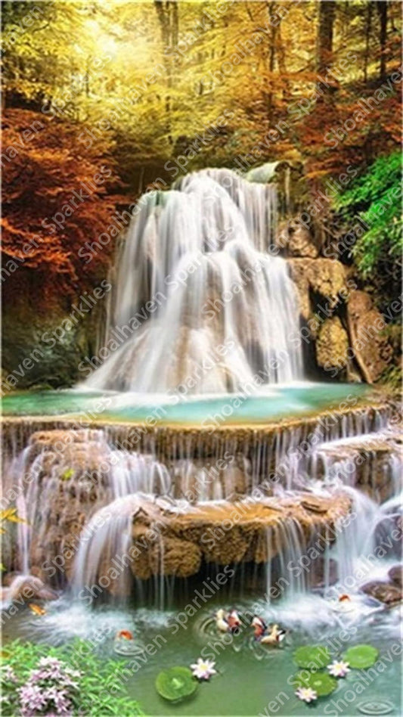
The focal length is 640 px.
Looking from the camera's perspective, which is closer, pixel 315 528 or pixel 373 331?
pixel 315 528

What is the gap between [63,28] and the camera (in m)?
8.30

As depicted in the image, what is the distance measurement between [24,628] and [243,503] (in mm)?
1701

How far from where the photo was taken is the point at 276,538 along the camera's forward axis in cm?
433

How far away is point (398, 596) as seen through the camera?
14.5 ft

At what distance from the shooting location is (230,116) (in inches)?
379

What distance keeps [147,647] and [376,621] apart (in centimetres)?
152

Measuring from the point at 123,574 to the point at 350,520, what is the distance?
5.70ft

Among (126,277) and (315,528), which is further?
(126,277)

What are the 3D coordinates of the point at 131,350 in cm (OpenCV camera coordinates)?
(-80, -9, 722)

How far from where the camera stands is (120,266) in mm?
7707

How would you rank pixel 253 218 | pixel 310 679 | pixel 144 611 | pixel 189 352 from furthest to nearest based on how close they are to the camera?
pixel 253 218, pixel 189 352, pixel 144 611, pixel 310 679

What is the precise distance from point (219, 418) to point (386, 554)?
169cm

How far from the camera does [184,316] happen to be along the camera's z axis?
7234 millimetres

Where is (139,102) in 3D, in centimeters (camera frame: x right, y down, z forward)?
(-92, -381, 950)

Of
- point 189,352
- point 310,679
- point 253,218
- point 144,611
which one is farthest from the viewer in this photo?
point 253,218

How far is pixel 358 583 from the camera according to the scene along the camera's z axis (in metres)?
4.66

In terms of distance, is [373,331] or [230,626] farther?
[373,331]

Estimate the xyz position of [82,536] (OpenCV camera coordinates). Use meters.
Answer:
(-0.85, 1.27, 4.55)

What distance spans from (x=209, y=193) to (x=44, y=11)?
3082 mm

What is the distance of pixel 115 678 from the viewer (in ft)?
10.1

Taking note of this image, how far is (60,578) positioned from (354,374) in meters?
4.26

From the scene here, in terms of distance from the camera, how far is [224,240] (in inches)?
310
